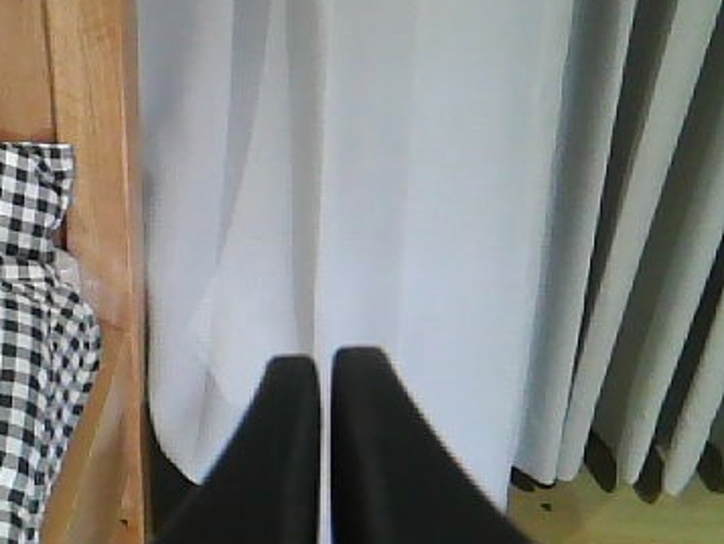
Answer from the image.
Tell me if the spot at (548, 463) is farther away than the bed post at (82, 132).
yes
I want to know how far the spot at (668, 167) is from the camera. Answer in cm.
approximately 111.5 cm
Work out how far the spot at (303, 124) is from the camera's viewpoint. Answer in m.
approximately 0.926 m
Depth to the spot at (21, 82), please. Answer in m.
approximately 0.835 m
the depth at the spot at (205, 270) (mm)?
approximately 1026 mm
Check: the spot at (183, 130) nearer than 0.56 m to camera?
no
